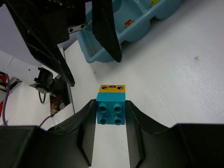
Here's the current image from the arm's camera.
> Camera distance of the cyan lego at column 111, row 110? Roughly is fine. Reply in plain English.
From the lens, the cyan lego at column 111, row 110 is about 145 millimeters away.
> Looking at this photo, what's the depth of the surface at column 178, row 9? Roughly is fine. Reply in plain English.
The camera sees the surface at column 178, row 9 at a depth of 460 millimeters.
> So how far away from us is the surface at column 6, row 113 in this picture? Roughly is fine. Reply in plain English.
Relative to the camera, the surface at column 6, row 113 sits at a depth of 863 millimeters.
